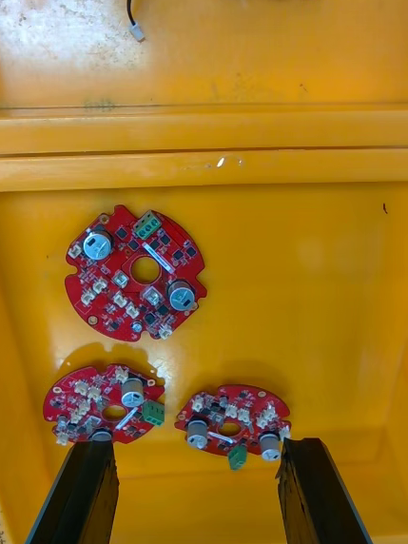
> Relative to the camera, is the spot at pixel (102,362) nearer than the spot at pixel (392,3)? (yes/no)
No.
> So how far away from us is the spot at pixel (46,24) in this picture (cm)?
20.2 cm.
> how far apart the spot at pixel (211,510) and the spot at pixel (121,149)
(in cm)
29.9 cm.
> Distance of the spot at pixel (260,41) from the lens (cm)?
21.1 cm.
